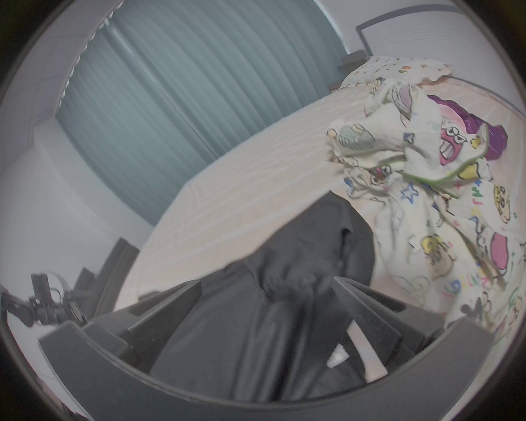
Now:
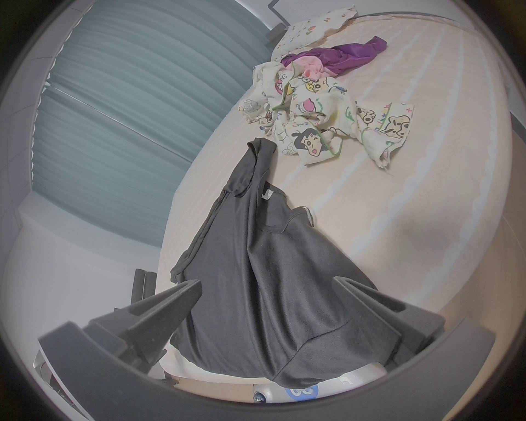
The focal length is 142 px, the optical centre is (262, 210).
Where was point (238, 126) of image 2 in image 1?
[290, 147]
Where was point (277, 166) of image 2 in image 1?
hidden
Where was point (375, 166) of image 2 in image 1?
out of view
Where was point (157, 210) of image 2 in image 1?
[163, 189]
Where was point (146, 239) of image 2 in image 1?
[142, 212]
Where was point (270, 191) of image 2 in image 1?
[341, 354]
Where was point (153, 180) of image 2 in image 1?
[170, 159]
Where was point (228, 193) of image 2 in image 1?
[251, 278]
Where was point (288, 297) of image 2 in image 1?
out of view
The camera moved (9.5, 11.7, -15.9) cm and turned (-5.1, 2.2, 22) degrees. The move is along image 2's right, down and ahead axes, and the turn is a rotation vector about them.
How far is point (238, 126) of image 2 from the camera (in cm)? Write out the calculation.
Match in image 1: (290, 147)
Lens distortion: too large to triangulate
Depth ~ 59.7 cm
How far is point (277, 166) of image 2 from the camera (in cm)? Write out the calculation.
Match in image 1: hidden, so can't triangulate
Depth ~ 27.4 cm
